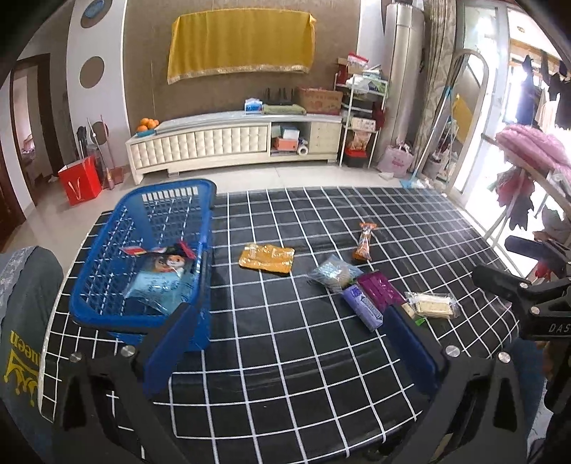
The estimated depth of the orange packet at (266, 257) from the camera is 14.9 inches.
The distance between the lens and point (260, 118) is 54.3 inches.
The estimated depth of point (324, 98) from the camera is 56.4 inches.
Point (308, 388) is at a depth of 8.9 inches.
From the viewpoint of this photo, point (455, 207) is 23.6 inches away.
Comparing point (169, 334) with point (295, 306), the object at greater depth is point (295, 306).
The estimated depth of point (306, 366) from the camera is 9.8 inches.
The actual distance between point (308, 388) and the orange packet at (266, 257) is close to 8.9 inches.
